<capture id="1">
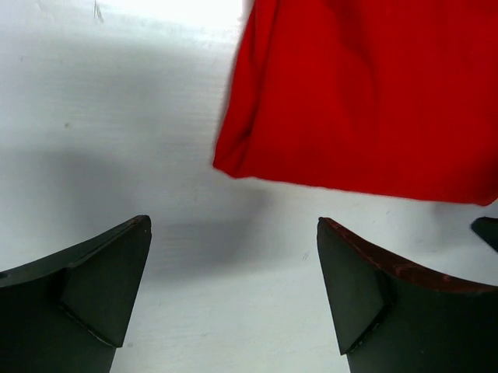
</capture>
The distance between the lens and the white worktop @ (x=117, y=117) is 5.9 inches.
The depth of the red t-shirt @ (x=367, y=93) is 6.8 inches.
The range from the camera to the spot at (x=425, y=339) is 2.4 inches.
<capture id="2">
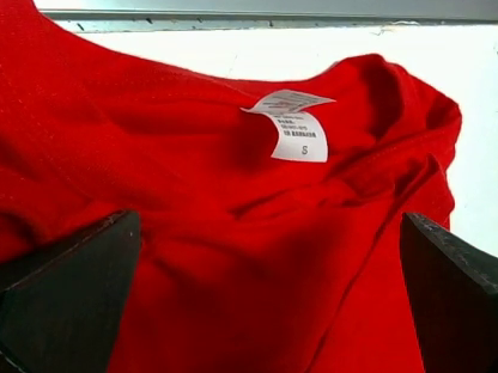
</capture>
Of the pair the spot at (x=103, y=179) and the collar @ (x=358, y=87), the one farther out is the collar @ (x=358, y=87).
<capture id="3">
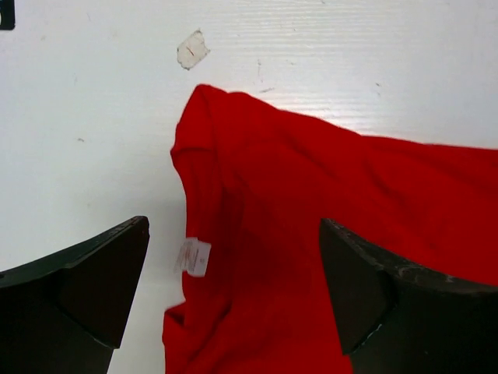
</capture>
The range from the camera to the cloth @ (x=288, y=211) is 10.0 inches.
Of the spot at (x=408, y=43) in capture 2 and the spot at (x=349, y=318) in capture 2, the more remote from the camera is the spot at (x=408, y=43) in capture 2.
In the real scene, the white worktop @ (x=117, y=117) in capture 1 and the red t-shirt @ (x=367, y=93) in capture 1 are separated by 5.3 inches, point to point.
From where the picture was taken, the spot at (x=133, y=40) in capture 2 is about 6.8 inches away.
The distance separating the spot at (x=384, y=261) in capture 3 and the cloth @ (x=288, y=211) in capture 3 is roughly 6.5 inches.
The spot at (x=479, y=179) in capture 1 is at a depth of 8.5 inches.
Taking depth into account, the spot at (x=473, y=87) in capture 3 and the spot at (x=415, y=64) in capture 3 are 1.9 inches apart.
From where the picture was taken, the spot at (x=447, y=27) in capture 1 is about 6.6 inches away.
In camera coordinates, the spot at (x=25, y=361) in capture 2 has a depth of 3.6 inches.
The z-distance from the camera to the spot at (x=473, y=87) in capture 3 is 9.5 inches.
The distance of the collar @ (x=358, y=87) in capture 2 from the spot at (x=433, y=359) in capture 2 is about 5.7 inches.
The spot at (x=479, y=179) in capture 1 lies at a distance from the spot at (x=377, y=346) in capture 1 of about 7.8 inches.
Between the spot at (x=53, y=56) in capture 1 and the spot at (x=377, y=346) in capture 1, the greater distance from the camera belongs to the spot at (x=53, y=56) in capture 1.
